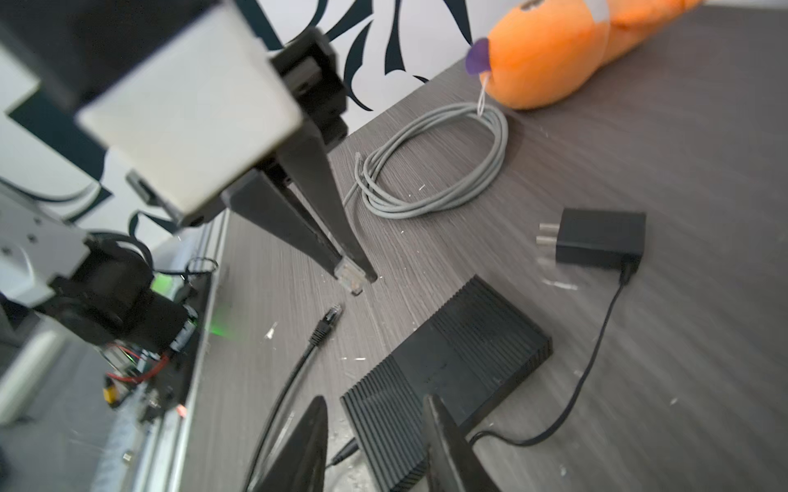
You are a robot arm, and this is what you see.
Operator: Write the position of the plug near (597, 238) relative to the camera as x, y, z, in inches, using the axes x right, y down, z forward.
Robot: (6.2, -0.3, 7.7)
